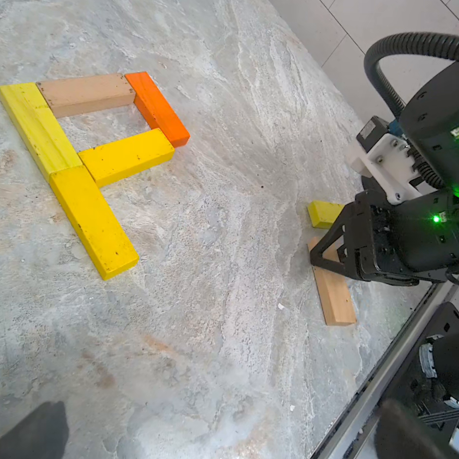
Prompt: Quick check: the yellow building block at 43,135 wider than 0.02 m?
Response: Yes

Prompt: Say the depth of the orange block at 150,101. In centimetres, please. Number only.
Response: 34.6

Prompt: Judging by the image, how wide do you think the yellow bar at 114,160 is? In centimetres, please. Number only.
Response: 3.3

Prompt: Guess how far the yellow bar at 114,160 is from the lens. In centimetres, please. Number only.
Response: 29.2

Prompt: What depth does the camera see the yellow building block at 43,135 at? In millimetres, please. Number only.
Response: 272

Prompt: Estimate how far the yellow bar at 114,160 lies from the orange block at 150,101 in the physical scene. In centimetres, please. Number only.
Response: 9.0

